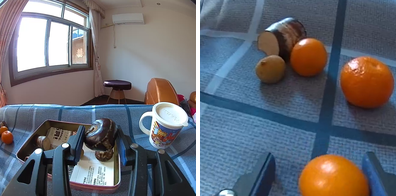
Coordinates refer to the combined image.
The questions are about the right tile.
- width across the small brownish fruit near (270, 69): 2.7 centimeters
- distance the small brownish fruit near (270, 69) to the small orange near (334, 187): 11.6 centimeters
